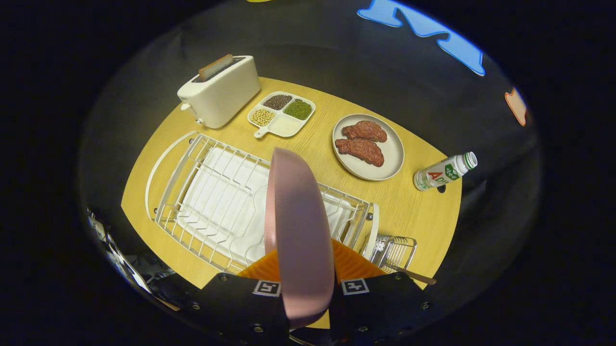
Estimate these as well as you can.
[request] Of the spot at pixel (338, 290) and the spot at pixel (232, 94), is the latter farther from the camera?
a) Yes b) No
[reply] a
[request] Estimate the distance between the camera and the smooth pink plate located at (298, 230).
a) 52 millimetres b) 113 millimetres c) 77 millimetres
[reply] c
[request] Estimate the distance between the camera and the spot at pixel (303, 238).
a) 114 millimetres b) 75 millimetres
[reply] b
